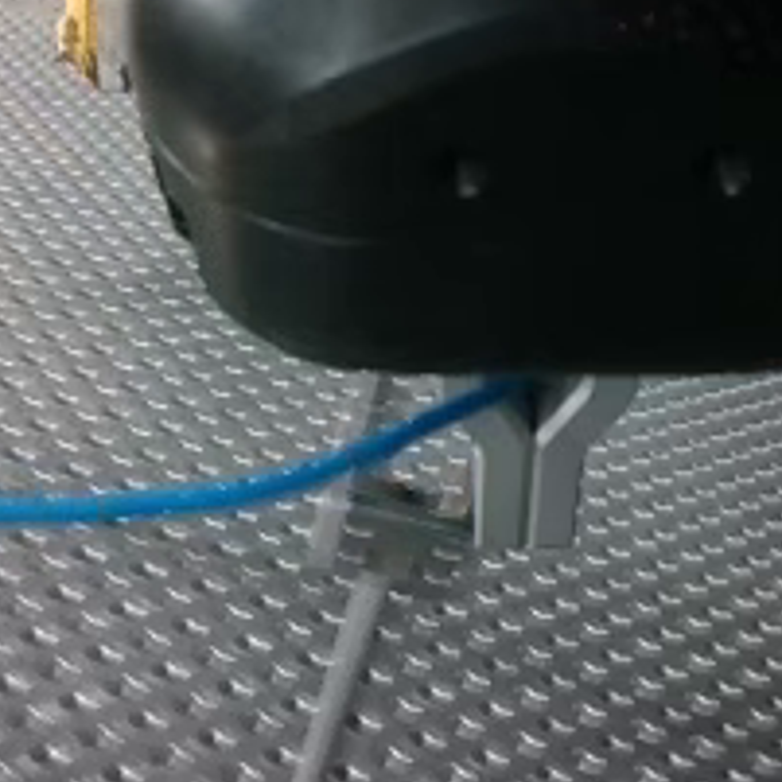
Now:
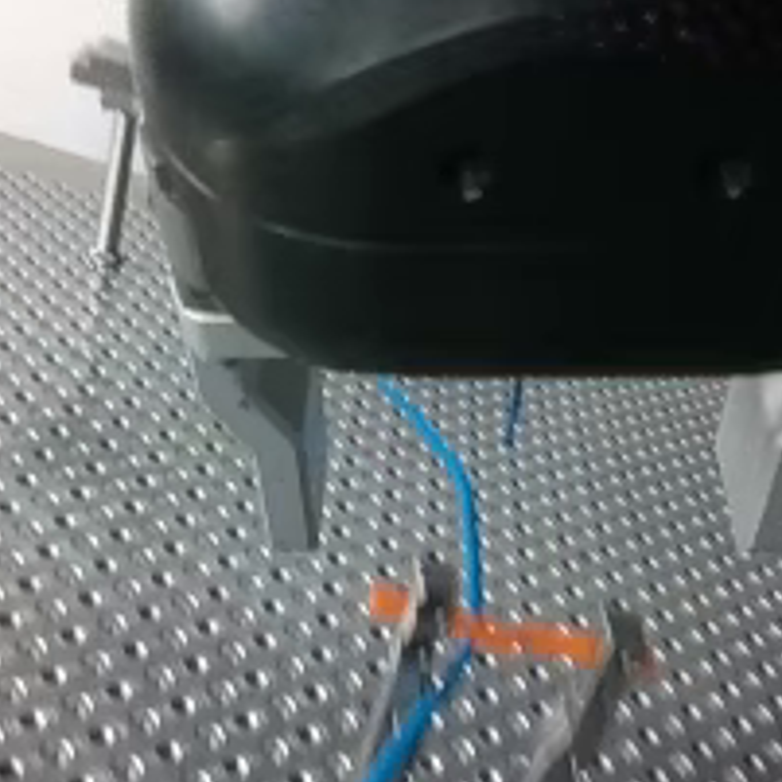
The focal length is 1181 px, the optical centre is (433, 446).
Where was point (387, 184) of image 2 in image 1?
on the gripper
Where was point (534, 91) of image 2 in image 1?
on the gripper
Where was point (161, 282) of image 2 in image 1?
hidden
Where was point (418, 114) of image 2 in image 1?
on the gripper
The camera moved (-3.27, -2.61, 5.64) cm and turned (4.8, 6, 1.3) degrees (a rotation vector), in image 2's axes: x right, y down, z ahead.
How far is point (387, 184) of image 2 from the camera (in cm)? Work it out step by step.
In image 1: it moves with the camera, so can't triangulate
Estimated depth ~ 8.0 cm
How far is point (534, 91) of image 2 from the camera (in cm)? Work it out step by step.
In image 1: it moves with the camera, so can't triangulate
Estimated depth ~ 7.5 cm
